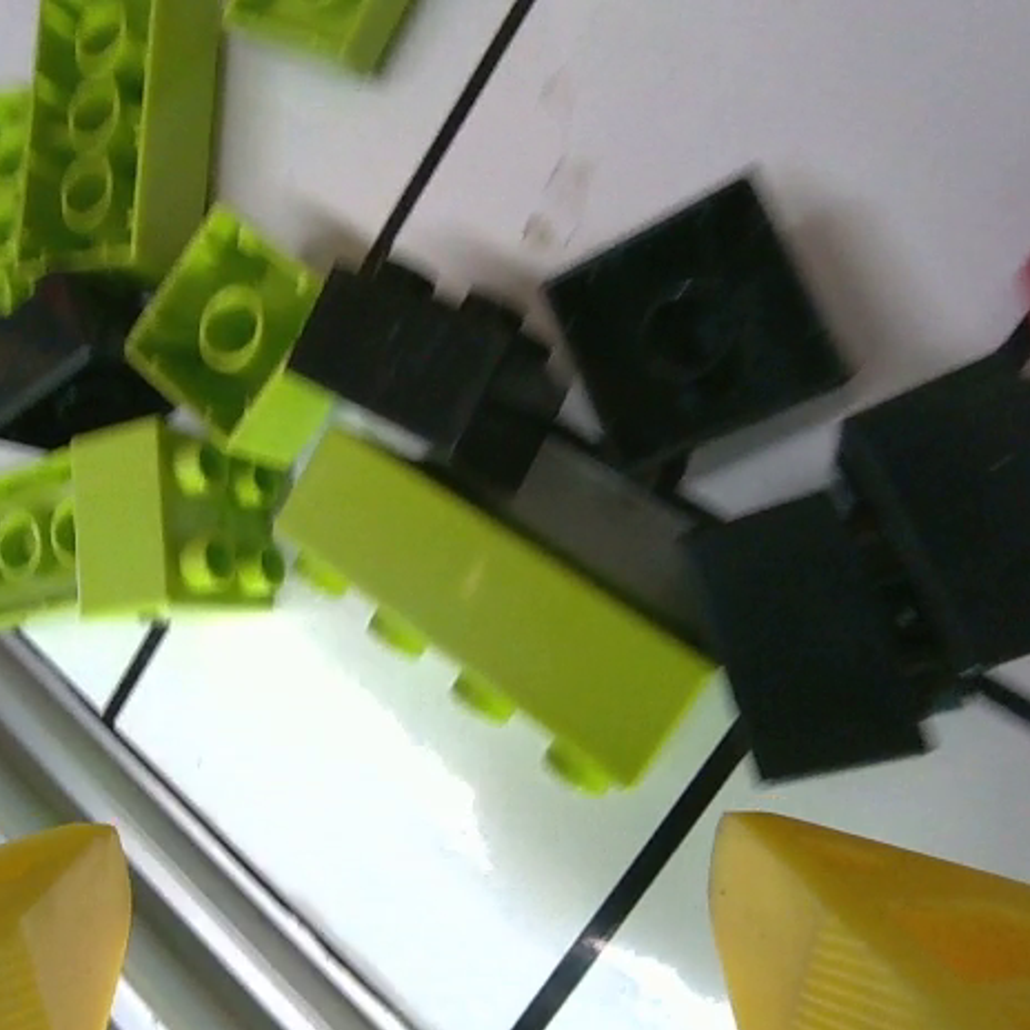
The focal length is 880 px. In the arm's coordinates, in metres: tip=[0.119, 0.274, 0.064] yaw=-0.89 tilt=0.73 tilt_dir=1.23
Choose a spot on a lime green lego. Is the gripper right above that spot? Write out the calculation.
Lime green lego: at (544, 644)
Spot straight below the gripper: (554, 797)
Offset right in the picture ≈ 0.009 m
Offset up in the picture ≈ 0.024 m
Picture right, in the arm's axes = (cos(yaw), sin(yaw)) = (cos(-0.89), sin(-0.89)) = (0.629, -0.777)
Picture up, in the arm's axes = (-sin(yaw), cos(yaw)) = (0.777, 0.629)
Move = offset right × picture right + offset up × picture up = 0.009 × (0.629, -0.777) + 0.024 × (0.777, 0.629) = (0.024, 0.008) m
New position = tip + move = (0.119, 0.274) + (0.024, 0.008) = (0.143, 0.282) m
Length of the move = √(0.024² + 0.008²) = 0.025 m
Lined up (within 0.02 m)? 0.025 ≥ 0.02, so no
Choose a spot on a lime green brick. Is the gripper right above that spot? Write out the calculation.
Lime green brick: at (125, 67)
Spot straight below the gripper: (554, 797)
Offset right in the picture ≈ -0.074 m
Offset up in the picture ≈ 0.139 m
Picture right, in the arm's axes = (cos(yaw), sin(yaw)) = (cos(-0.89), sin(-0.89)) = (0.629, -0.777)
Picture up, in the arm's axes = (-sin(yaw), cos(yaw)) = (0.777, 0.629)
Move = offset right × picture right + offset up × picture up = -0.074 × (0.629, -0.777) + 0.139 × (0.777, 0.629) = (0.061, 0.145) m
New position = tip + move = (0.119, 0.274) + (0.061, 0.145) = (0.180, 0.419) m
Length of the move = √(0.061² + 0.145²) = 0.157 m
Lined up (within 0.02 m)? 0.157 ≥ 0.02, so no
